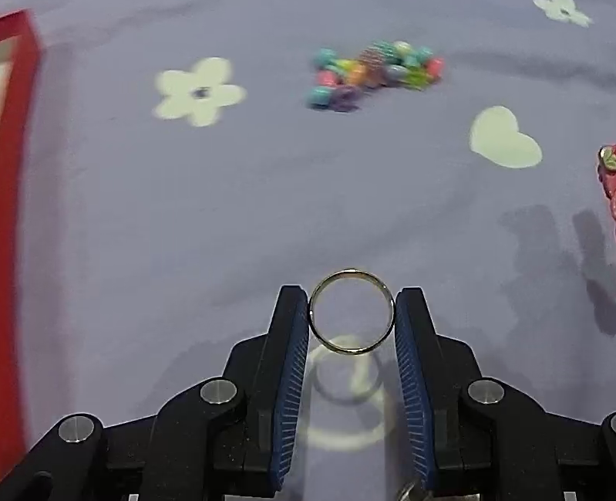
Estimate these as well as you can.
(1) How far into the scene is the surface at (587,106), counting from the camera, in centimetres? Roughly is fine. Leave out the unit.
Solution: 22
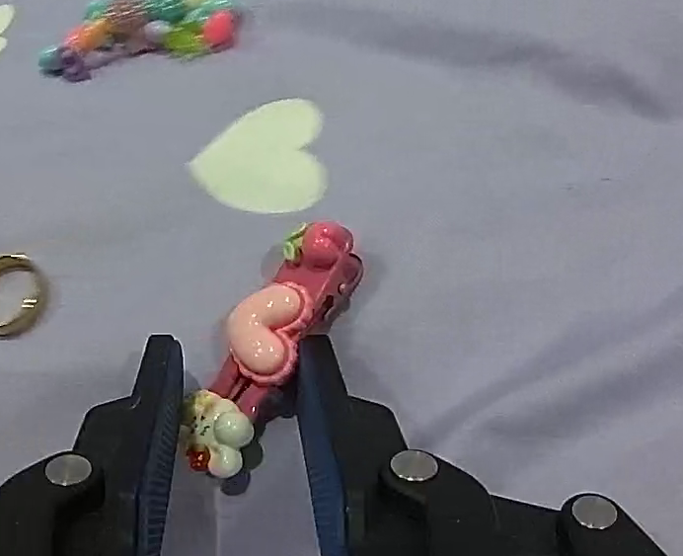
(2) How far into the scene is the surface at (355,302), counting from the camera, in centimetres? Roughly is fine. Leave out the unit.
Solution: 14
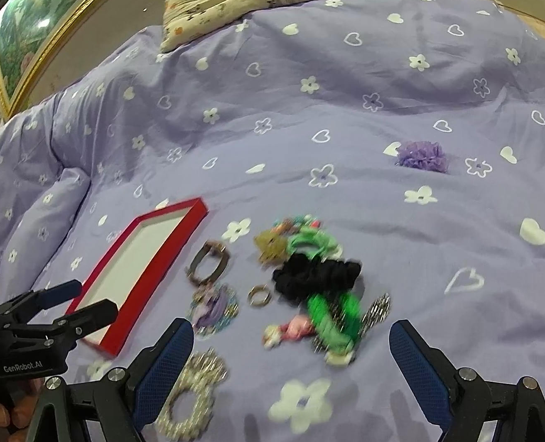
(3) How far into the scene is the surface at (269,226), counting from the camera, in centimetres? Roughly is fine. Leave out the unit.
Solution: 33
